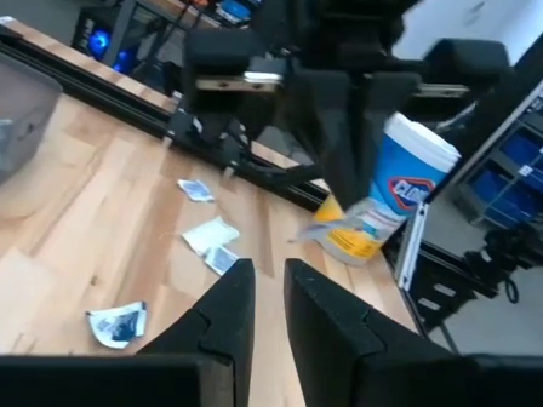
Depth to point (184, 274), please. [mm] 398
From the camera, how far is point (485, 44)? [mm] 242
Need depth of point (165, 35) from the camera. [mm] 2637
Of point (319, 99) and point (164, 35), is the latter farther from the camera? Answer yes or no. yes
How far does the camera sit from point (198, 101)? [mm] 239
the camera and point (411, 66) less than 100 millimetres apart? Answer yes or no. no
